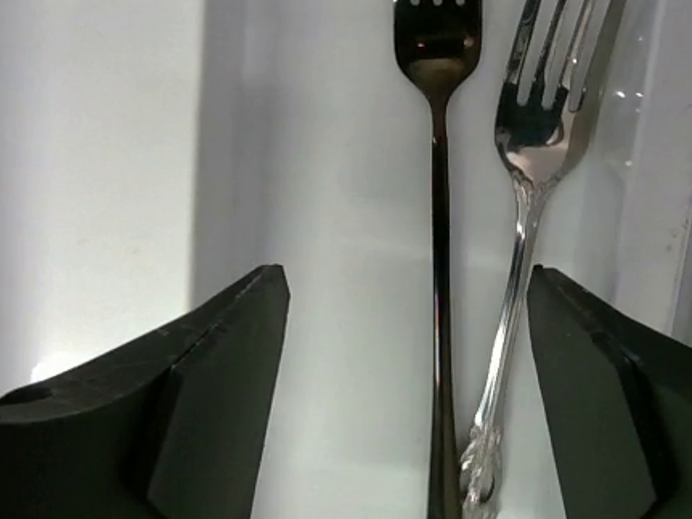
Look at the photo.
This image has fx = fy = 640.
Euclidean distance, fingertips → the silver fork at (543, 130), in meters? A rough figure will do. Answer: 0.06m
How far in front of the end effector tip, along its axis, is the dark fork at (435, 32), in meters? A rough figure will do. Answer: 0.06m
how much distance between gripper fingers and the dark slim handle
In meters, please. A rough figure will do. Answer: 0.09m
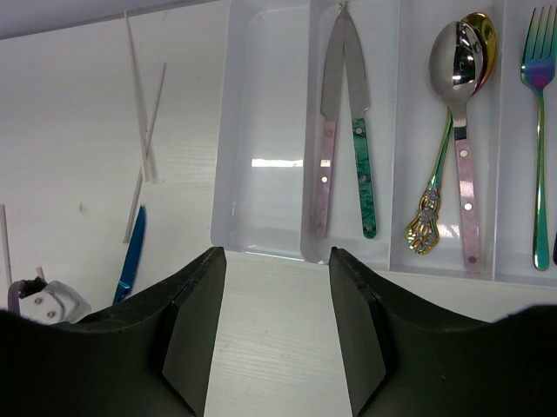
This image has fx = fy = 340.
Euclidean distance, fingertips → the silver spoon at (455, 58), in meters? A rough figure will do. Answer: 0.25m
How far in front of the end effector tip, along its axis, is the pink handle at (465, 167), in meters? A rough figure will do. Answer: 0.14m
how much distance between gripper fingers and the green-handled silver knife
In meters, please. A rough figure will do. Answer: 0.27m
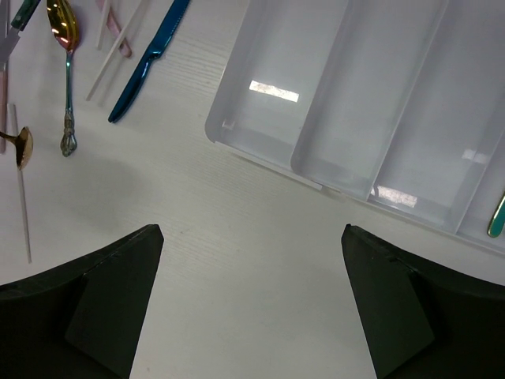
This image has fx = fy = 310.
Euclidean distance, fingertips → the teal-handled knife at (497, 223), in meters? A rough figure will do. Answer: 0.27m
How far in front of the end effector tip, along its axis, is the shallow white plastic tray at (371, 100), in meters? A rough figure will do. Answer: 0.19m
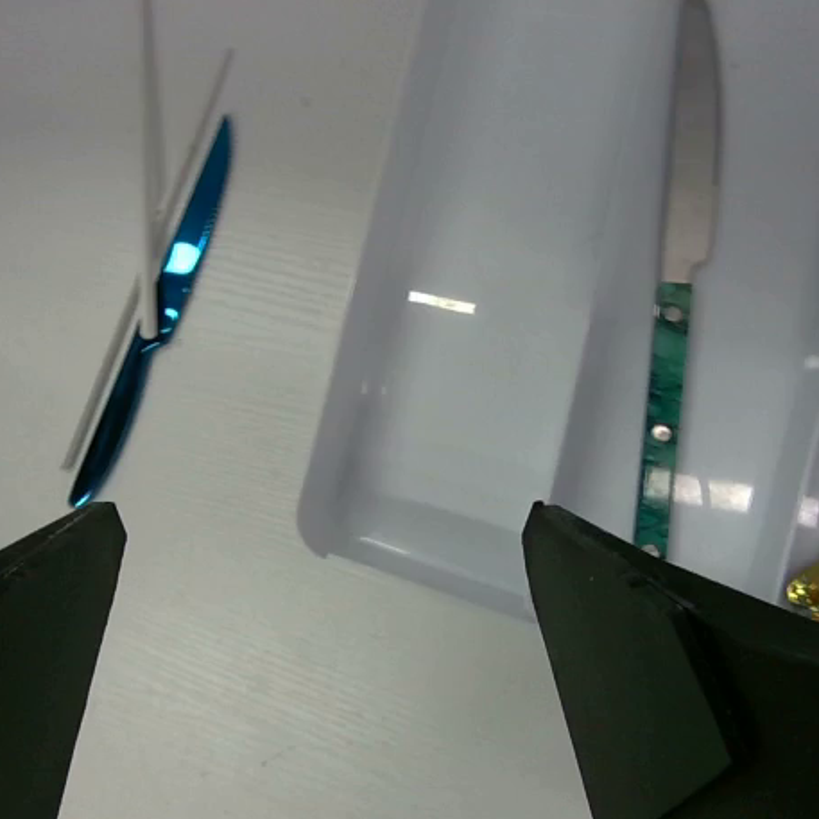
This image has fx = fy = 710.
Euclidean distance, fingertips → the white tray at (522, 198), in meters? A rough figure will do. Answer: 0.21m
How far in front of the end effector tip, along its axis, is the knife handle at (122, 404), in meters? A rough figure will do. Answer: 0.17m
